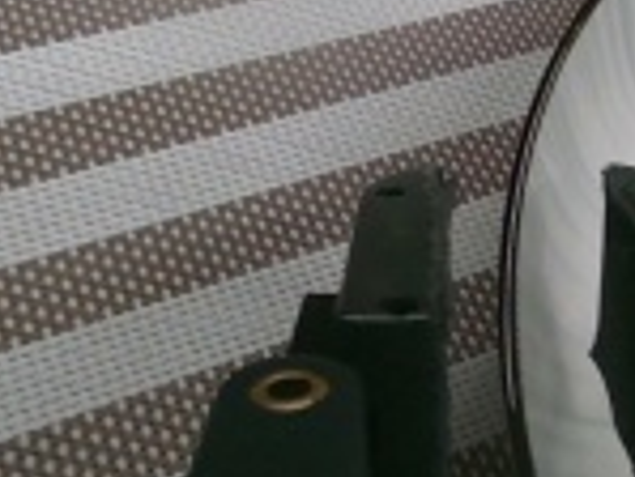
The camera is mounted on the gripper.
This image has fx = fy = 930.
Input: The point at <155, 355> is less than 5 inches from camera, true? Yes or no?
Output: No.
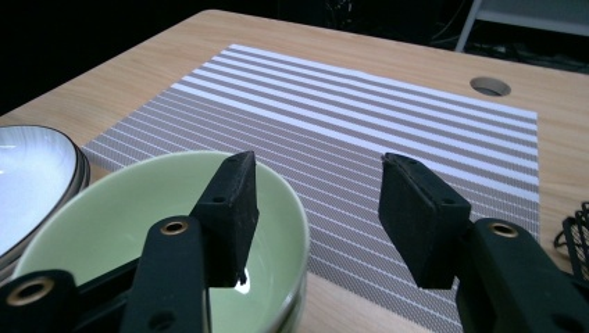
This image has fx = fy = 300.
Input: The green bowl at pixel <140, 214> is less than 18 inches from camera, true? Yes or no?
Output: Yes.
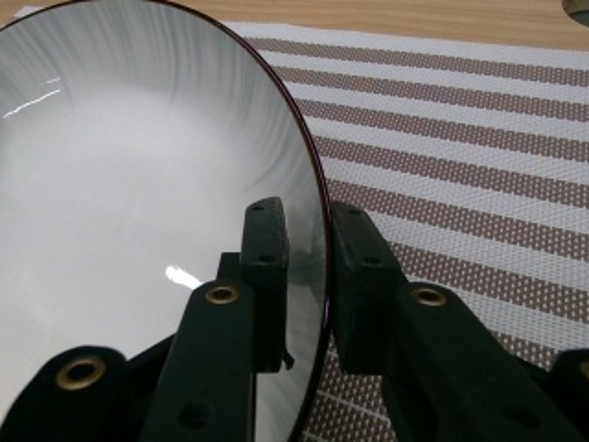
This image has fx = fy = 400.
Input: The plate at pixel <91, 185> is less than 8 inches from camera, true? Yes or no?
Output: Yes.
